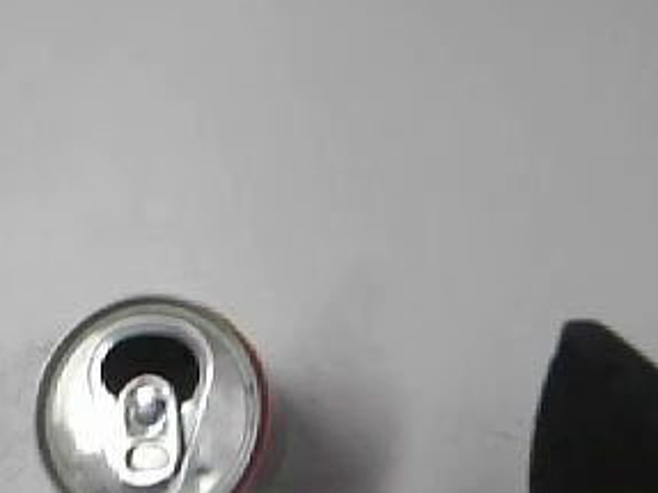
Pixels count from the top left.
The real-world distance between point 416,390 and point 588,368 is approximately 0.290 meters.
The camera is separated from point 432,65 by 0.423 meters.
Looking at point 416,390 and point 588,368, the one further back is point 416,390.
Looking at point 168,122 and point 83,390, the one further back is point 168,122.
The distance from the camera to point 365,349 is 0.399 meters.
Point 443,53 has a depth from the camera of 0.424 meters.
